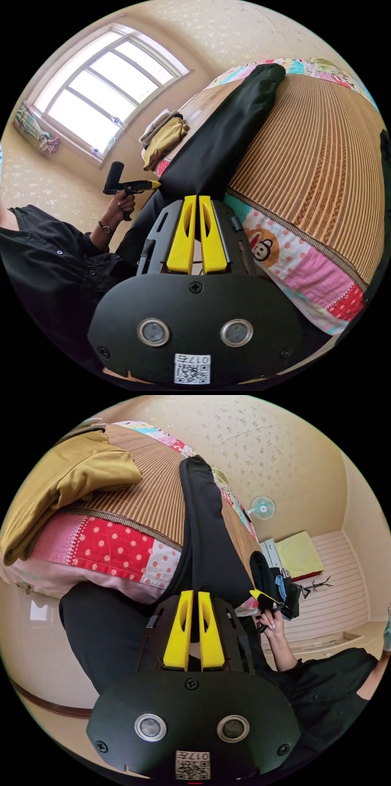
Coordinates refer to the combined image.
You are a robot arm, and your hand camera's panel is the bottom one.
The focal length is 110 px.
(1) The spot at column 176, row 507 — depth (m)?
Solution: 0.260
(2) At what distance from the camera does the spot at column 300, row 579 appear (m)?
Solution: 1.857
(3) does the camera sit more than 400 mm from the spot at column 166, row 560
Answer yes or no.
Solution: no
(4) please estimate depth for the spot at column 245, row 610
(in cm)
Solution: 57.8
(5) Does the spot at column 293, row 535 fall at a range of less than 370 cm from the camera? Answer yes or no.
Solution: yes
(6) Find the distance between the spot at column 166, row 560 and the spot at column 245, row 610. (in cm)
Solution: 49.8
